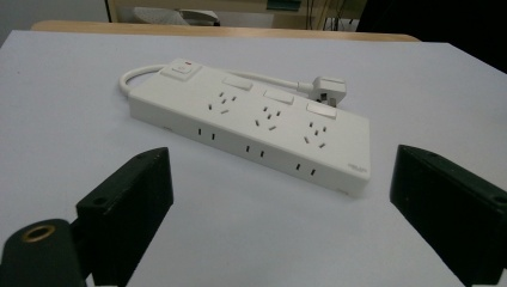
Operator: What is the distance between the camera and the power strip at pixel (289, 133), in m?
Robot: 0.223 meters
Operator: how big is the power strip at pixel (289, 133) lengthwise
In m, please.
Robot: 0.212 meters
